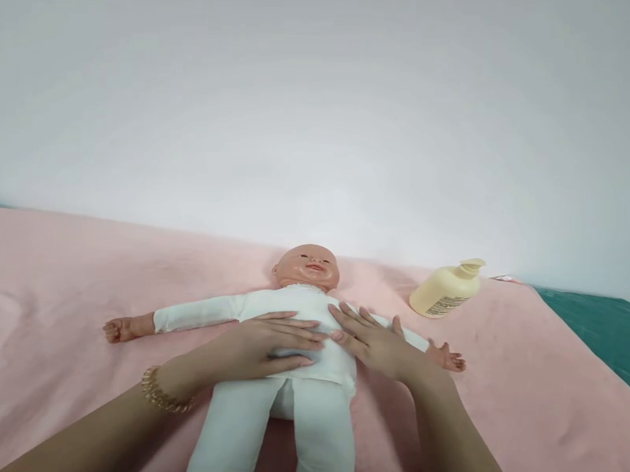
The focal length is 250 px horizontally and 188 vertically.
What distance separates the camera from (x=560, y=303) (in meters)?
0.600

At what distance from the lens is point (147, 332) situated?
0.315 metres

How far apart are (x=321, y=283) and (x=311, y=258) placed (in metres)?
0.055

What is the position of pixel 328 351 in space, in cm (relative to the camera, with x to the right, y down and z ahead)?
(1.6, 18.9, 29.6)

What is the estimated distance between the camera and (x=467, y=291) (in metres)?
0.395

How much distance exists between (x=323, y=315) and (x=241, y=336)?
0.135 meters

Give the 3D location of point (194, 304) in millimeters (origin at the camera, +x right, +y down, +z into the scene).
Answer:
(-166, 126, 334)

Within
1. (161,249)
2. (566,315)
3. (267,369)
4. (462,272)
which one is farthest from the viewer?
(566,315)

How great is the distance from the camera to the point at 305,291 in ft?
1.248

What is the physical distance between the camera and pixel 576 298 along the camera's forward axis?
2.124ft

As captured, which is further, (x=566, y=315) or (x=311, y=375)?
(x=566, y=315)

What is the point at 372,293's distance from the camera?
49.0 cm

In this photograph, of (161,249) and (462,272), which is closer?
(462,272)

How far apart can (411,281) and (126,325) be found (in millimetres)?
528

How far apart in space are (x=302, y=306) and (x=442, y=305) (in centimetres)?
24.4

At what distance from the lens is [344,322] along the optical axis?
13.35 inches

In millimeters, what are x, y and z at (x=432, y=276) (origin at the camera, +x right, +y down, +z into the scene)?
(200, 94, 423)

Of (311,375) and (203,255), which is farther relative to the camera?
(203,255)

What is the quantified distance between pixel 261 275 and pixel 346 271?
0.610ft

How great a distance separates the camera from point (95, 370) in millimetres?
278

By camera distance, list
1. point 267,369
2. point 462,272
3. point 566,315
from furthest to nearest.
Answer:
point 566,315 > point 462,272 > point 267,369

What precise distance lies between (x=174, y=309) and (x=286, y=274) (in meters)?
0.167

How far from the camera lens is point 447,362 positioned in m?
0.350
